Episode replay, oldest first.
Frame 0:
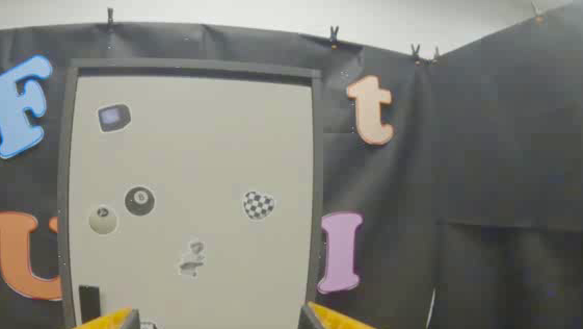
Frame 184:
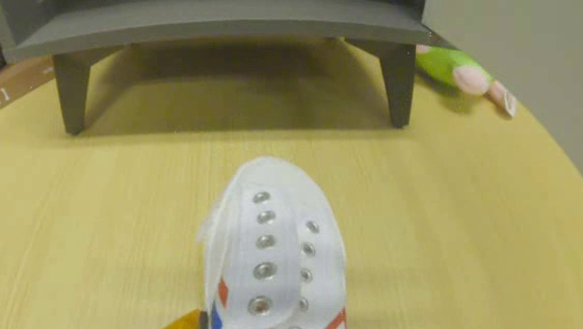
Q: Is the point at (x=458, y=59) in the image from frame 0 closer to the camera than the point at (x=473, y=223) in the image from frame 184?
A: nope
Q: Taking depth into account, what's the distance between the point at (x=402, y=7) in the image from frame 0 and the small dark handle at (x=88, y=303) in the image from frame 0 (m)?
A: around 1.791 m
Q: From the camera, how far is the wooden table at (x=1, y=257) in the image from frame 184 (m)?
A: around 0.166 m
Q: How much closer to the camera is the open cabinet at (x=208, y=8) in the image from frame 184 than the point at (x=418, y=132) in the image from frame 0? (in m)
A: 1.098 m
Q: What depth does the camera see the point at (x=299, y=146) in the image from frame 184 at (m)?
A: around 0.278 m
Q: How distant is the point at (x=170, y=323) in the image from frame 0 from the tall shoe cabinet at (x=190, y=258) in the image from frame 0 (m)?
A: around 0.110 m
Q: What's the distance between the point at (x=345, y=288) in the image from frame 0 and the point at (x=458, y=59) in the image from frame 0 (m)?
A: around 1.063 m
